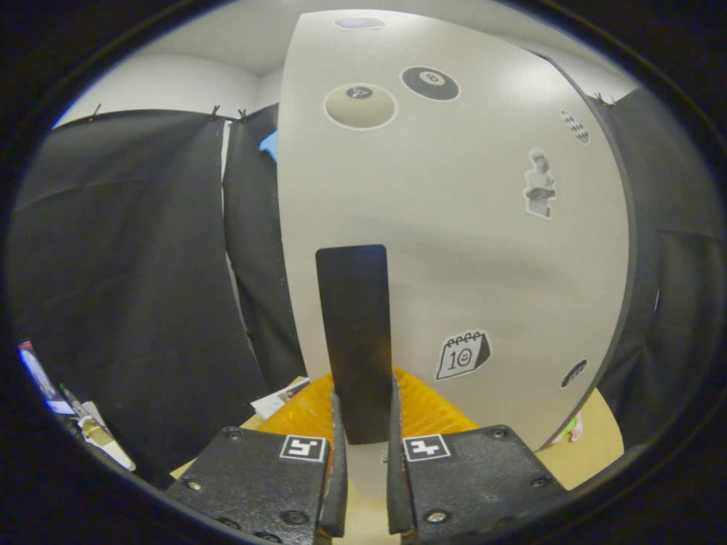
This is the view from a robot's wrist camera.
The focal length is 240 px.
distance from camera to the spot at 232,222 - 72.2 cm.
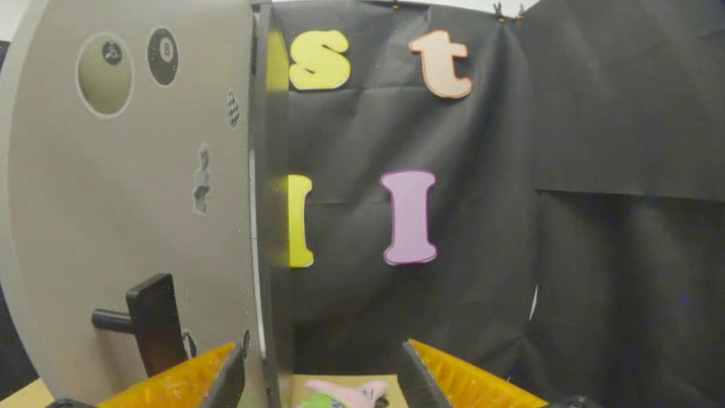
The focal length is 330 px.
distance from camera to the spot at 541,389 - 83.7 cm.
